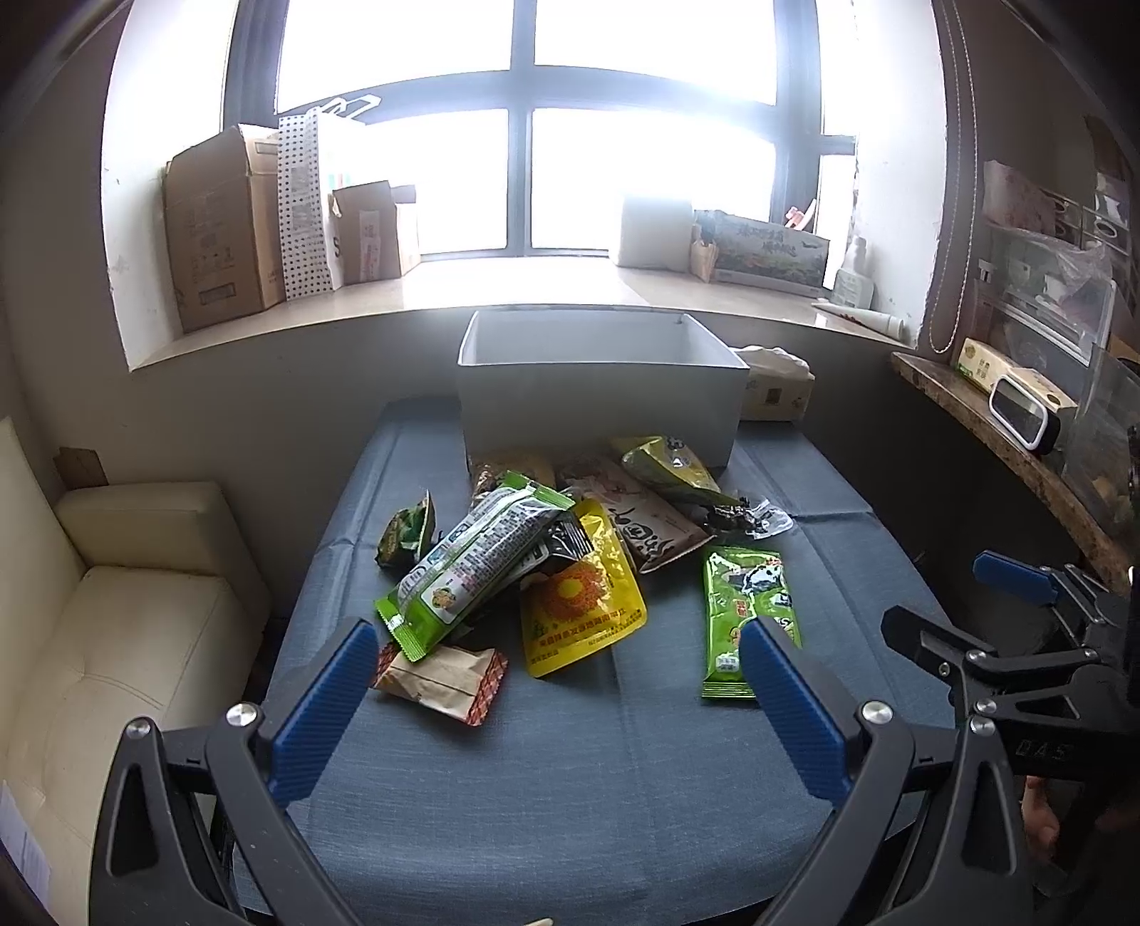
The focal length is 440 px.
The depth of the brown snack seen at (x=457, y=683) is 24.4 cm.
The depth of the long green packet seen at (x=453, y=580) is 27.7 cm.
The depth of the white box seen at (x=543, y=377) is 39.0 cm.
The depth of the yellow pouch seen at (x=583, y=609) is 28.4 cm.
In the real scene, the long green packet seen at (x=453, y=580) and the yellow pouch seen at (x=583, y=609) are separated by 8.8 cm, point to point.
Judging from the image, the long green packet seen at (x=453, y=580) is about 15.3 cm long.
